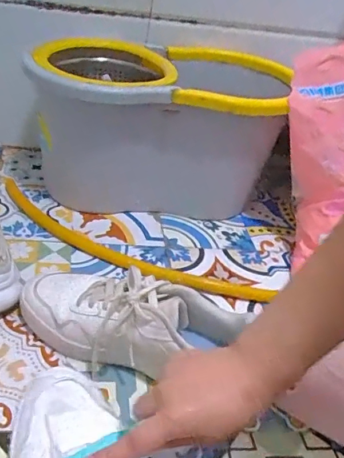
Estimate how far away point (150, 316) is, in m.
0.45
